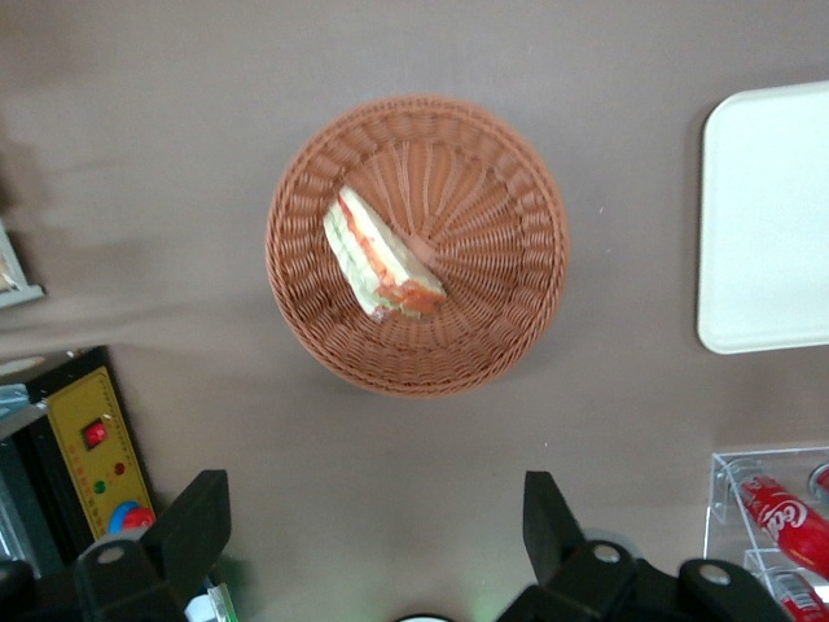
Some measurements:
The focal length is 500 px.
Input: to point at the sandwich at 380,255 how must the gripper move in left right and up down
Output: 0.8in to the left, 2.3in up.
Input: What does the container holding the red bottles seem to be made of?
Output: It seems to be made of clear plastic.
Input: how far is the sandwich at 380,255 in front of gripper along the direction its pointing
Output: ~11.3in.
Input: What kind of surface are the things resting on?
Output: A plain, smooth grey surface
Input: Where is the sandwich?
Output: The sandwich is in the round brown basket.
